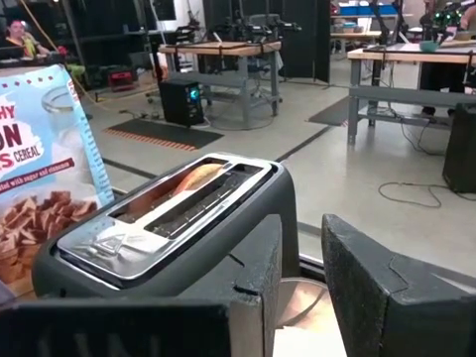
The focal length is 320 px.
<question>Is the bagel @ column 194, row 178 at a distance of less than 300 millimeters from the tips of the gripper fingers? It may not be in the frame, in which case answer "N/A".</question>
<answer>yes</answer>
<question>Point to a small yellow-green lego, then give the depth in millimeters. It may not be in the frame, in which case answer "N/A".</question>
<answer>N/A</answer>
